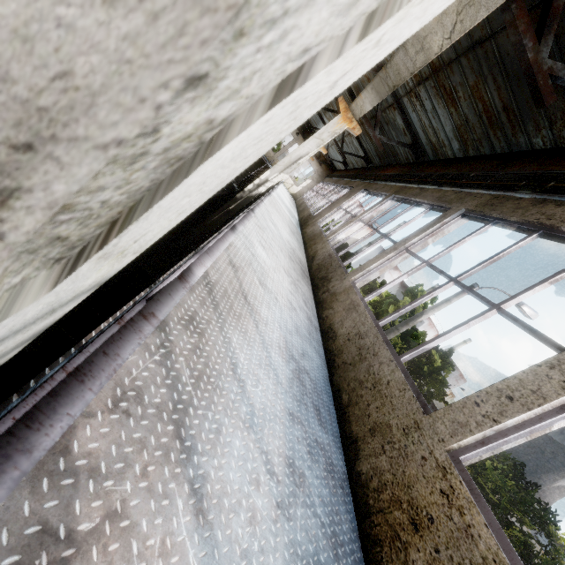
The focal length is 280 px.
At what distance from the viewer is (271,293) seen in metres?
3.96

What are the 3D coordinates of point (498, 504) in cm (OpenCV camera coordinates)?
(1031, 1061, 1350)

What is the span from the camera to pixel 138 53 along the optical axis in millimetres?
270

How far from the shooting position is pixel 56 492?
87cm

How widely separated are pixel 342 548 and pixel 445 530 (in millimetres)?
726

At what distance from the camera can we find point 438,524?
6.61ft

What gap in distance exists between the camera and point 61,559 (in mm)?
795

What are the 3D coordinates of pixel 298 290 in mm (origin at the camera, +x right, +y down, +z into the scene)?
(327, 168, 5648)

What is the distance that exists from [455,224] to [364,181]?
965 centimetres

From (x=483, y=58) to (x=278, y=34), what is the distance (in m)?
7.88

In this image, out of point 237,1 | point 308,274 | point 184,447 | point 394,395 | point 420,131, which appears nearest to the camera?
point 237,1

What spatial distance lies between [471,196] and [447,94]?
11.1 ft

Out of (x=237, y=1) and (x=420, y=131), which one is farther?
(x=420, y=131)

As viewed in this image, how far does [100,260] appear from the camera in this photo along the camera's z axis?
1.62 ft

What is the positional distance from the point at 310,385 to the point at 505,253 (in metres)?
3.33

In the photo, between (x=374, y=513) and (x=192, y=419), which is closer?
(x=192, y=419)

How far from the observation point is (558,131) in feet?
16.7

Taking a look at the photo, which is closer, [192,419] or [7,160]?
[7,160]

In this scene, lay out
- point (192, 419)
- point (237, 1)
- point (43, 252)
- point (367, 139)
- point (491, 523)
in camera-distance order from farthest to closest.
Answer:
point (367, 139), point (491, 523), point (192, 419), point (43, 252), point (237, 1)

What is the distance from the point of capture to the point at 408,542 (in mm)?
2037

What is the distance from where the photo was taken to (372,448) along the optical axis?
9.09ft

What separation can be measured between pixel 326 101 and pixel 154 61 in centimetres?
47

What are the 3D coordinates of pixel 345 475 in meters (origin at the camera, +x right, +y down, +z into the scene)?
(0.60, 1.83, 2.68)
